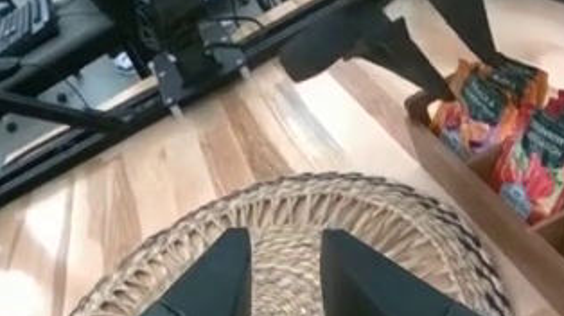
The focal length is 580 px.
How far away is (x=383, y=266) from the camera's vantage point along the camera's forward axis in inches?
3.55

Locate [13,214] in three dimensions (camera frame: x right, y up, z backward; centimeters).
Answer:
(-35.9, -7.6, -74.9)

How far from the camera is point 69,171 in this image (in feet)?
2.567

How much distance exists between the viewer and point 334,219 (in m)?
0.484

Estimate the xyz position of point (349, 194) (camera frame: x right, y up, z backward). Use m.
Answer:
(0.055, -0.031, -0.500)

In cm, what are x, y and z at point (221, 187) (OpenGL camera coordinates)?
(-6.3, -3.0, -59.5)

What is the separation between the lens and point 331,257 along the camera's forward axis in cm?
9.8

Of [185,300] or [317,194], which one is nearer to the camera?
[185,300]

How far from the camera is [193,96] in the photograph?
2.517ft

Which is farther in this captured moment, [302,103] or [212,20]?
[212,20]

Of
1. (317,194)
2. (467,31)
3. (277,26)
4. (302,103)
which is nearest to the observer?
(467,31)

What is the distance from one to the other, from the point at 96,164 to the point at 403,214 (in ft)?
1.499

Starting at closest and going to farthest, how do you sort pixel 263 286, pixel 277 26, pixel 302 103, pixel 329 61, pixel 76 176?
pixel 329 61 → pixel 263 286 → pixel 302 103 → pixel 76 176 → pixel 277 26

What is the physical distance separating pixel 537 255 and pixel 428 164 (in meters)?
0.159

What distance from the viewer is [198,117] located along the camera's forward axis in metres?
0.742

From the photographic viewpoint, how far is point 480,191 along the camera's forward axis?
0.388 meters

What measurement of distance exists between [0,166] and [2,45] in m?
0.424

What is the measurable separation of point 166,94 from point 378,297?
0.725 meters

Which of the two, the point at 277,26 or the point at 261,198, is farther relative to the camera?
the point at 277,26

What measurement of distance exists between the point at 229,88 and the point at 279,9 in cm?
17.0

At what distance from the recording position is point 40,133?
925mm

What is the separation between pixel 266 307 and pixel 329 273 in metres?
0.350

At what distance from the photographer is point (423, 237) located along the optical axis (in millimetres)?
428
